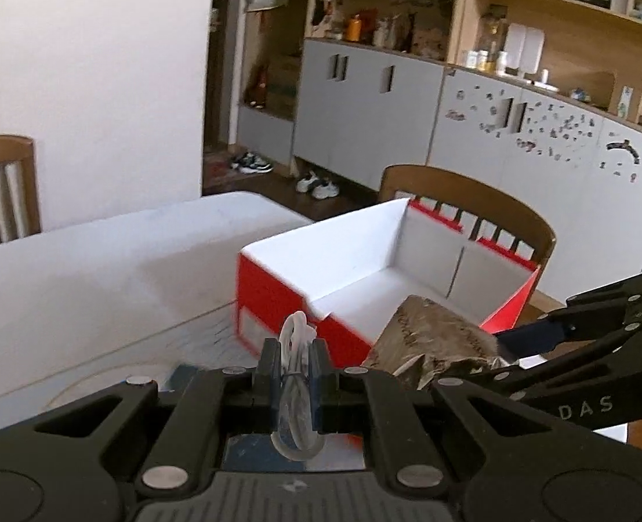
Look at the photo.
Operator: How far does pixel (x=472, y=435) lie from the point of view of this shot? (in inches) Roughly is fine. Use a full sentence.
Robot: Pixel (x=472, y=435) is at a depth of 3in.
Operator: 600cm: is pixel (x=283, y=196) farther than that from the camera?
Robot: no
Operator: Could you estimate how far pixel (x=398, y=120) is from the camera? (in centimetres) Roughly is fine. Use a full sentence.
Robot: Pixel (x=398, y=120) has a depth from the camera of 221cm.
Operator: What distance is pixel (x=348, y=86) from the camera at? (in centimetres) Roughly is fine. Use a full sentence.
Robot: The depth of pixel (x=348, y=86) is 237cm.
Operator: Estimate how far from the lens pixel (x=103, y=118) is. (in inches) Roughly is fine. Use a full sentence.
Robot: Relative to the camera, pixel (x=103, y=118) sits at a depth of 44in.
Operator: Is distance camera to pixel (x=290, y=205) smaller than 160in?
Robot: yes
